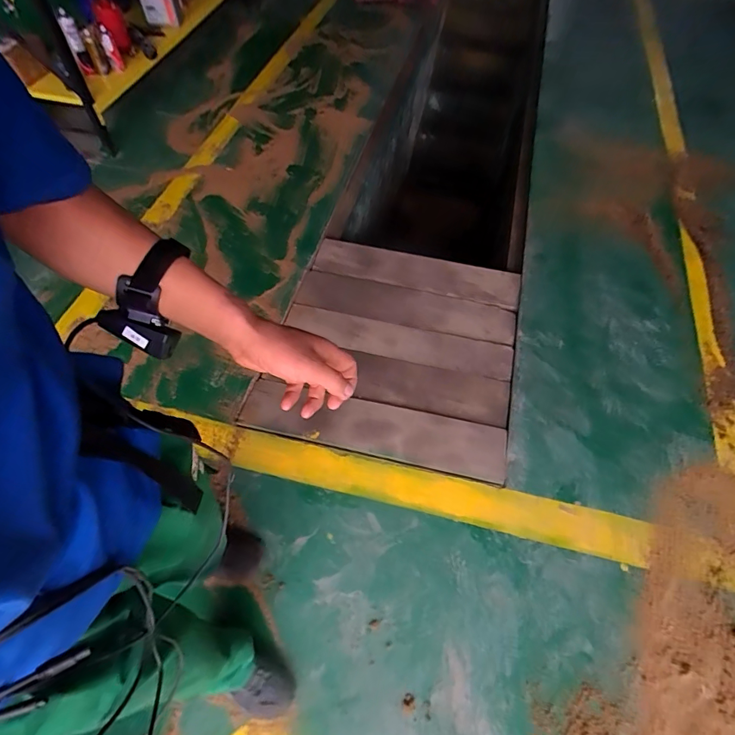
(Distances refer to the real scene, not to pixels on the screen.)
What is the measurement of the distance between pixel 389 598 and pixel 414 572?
9.5cm

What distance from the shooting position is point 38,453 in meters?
0.31

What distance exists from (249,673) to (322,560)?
30.4cm

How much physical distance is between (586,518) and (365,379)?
803 millimetres

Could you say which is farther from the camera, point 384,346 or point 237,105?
point 237,105

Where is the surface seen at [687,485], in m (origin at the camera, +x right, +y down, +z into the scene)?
(0.973, 0.359, 1.305)

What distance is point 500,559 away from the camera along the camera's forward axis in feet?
3.92

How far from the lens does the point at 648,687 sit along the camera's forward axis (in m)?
1.04

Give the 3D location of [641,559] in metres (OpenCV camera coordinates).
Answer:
(0.763, 0.536, 1.198)

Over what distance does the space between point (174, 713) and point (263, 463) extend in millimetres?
620

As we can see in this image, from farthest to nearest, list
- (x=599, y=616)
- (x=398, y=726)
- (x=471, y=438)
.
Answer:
(x=471, y=438) > (x=599, y=616) > (x=398, y=726)

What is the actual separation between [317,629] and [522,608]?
54.0 centimetres

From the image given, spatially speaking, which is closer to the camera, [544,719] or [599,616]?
[544,719]

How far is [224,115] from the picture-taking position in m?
2.10

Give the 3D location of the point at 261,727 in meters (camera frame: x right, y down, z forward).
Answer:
(-0.250, 0.849, 1.014)

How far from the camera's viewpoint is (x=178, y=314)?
402 mm

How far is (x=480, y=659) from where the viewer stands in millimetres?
1073

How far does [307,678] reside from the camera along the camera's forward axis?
107.0 centimetres

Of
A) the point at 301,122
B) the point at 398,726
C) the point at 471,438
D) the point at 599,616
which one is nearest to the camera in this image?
the point at 398,726

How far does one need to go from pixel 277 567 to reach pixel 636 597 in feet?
3.18

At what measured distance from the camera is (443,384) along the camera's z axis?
1.50 meters

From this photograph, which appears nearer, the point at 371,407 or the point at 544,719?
the point at 544,719

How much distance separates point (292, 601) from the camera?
114.8cm
